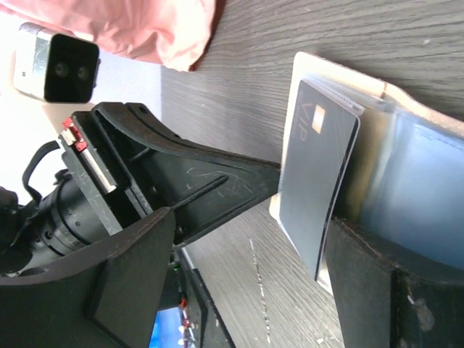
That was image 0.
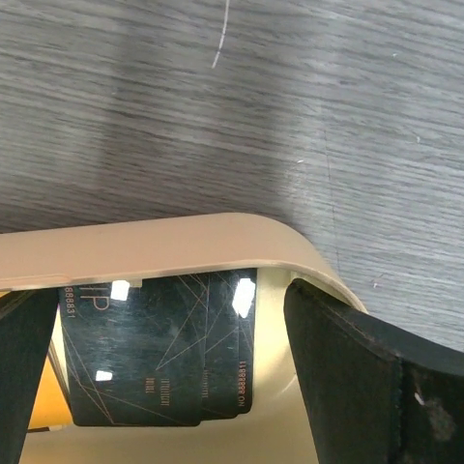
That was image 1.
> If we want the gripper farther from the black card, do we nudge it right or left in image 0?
left
